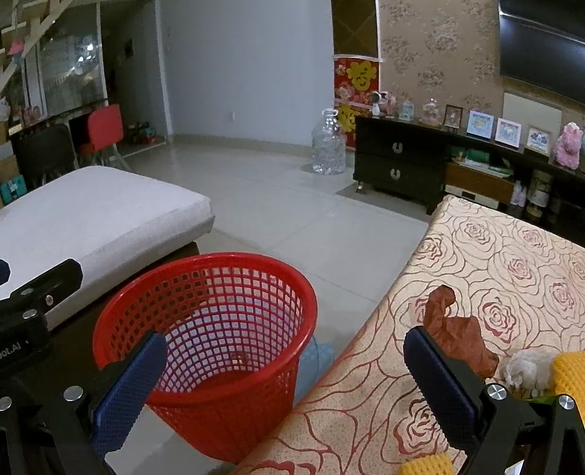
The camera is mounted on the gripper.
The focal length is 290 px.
> Depth to the spot at pixel (x=433, y=256), please. No need to be exact. Say it as you would aloud.
forty-two centimetres
> The worktop at (x=524, y=271) — depth? No need to be exact. Say it as you would aloud.
thirty-seven centimetres
> What distance separates the worktop at (x=524, y=271) from the spot at pixel (x=36, y=266)? No need to be exact. Say it as you would aloud.
eighty-three centimetres
